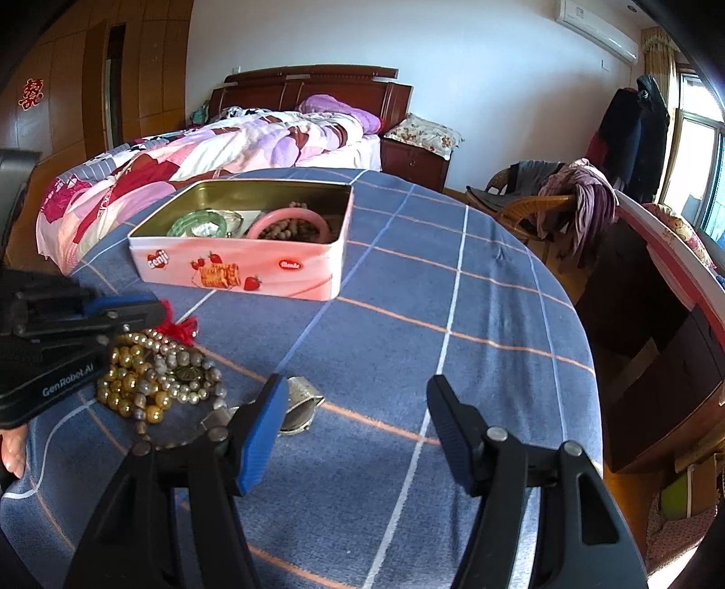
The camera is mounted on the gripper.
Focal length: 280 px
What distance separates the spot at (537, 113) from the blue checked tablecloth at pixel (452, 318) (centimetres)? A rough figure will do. roughly 240cm
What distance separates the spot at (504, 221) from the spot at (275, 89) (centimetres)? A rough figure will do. roughly 227cm
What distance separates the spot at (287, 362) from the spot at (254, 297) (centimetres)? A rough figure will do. roughly 7cm
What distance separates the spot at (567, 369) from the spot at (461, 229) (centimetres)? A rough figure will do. roughly 22cm
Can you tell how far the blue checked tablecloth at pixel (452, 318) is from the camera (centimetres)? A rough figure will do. roughly 21cm
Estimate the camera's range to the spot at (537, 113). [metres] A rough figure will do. roughly 1.41m
